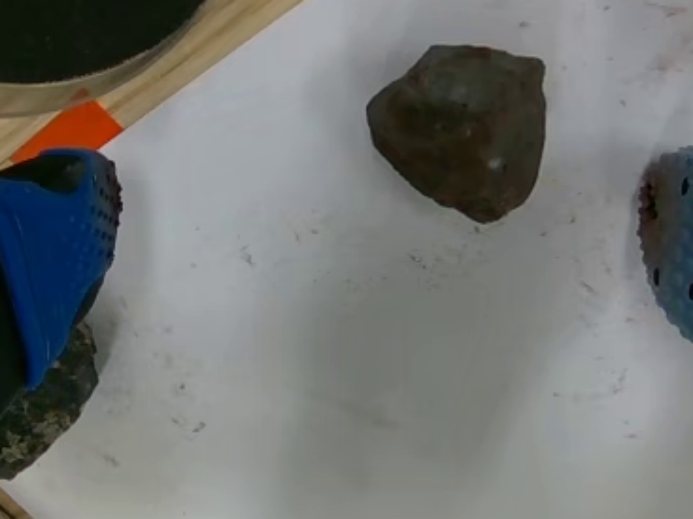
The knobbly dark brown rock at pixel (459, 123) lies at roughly 9.5 cm from the camera.
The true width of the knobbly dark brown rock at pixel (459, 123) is 2.5 cm.
